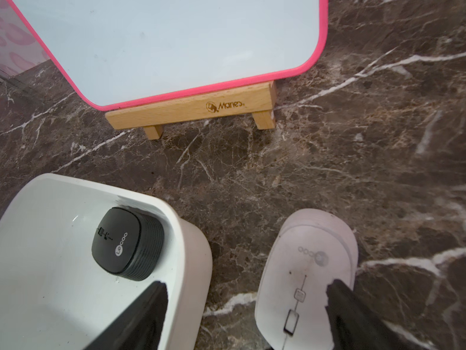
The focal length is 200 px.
I need to move sideways to line up with the wooden easel, and the move is 6 millimeters to the right.
The mouse lies at roughly 136 millimeters from the camera.
The image puts the wooden easel at a depth of 168 millimeters.
The lateral correction needed for the mouse is to the right.
